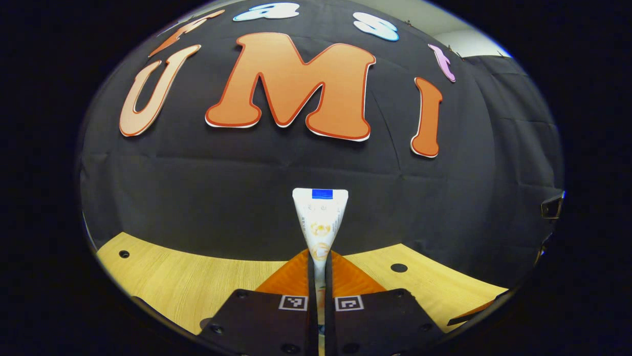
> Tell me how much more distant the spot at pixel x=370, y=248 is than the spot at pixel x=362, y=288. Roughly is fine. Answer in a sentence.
The depth of the spot at pixel x=370, y=248 exceeds that of the spot at pixel x=362, y=288 by 45 cm.
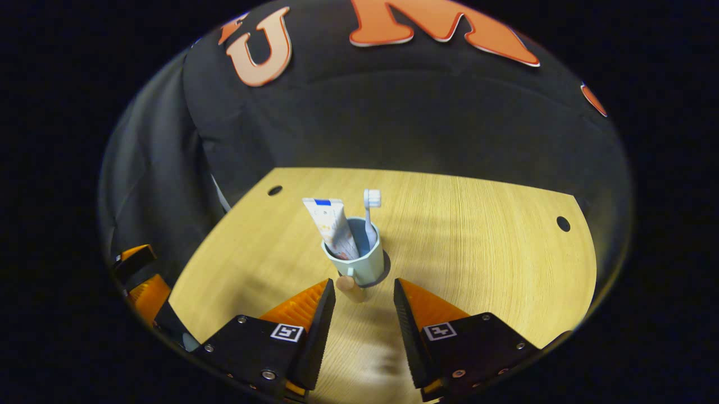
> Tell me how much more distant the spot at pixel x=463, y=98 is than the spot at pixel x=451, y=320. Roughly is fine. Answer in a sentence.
The depth of the spot at pixel x=463, y=98 exceeds that of the spot at pixel x=451, y=320 by 16 cm.
